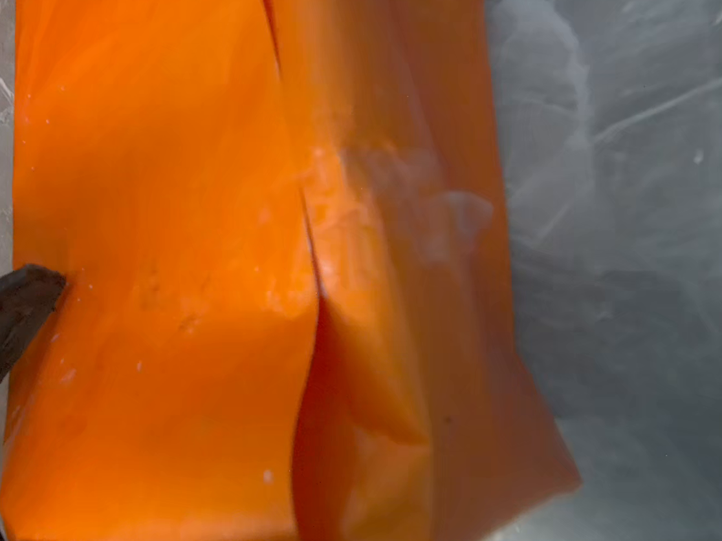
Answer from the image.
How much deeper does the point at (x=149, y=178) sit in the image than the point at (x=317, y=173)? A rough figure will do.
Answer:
About 3 cm.
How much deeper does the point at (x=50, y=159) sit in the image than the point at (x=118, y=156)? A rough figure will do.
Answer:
About 2 cm.
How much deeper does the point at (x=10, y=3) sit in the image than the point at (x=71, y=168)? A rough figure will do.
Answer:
About 20 cm.
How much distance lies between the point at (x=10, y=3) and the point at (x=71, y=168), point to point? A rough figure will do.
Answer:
About 35 cm.
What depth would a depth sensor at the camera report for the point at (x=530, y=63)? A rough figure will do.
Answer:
About 14 cm.
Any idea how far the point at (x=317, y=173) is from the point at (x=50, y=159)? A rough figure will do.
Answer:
About 12 cm.
